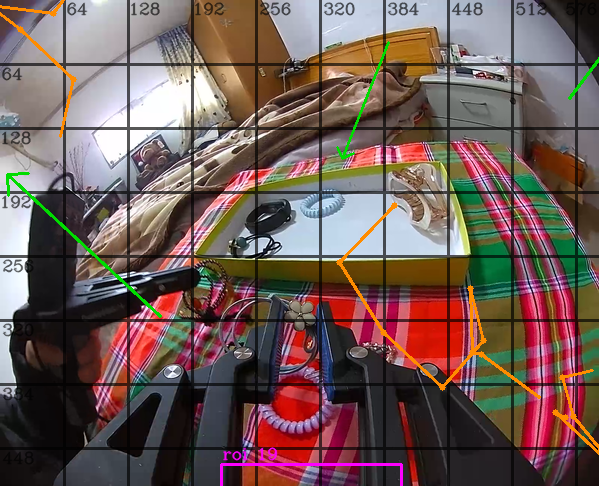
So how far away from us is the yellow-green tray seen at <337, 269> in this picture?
17.5 cm, roughly.
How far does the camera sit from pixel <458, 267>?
Maybe 13.0 cm.
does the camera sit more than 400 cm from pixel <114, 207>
No
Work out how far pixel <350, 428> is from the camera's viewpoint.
Roughly 10.6 cm.
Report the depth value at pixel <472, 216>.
About 18.2 cm.
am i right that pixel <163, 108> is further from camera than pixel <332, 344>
Yes
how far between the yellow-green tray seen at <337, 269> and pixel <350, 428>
It's about 11.6 cm.
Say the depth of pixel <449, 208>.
17.2 cm, roughly.
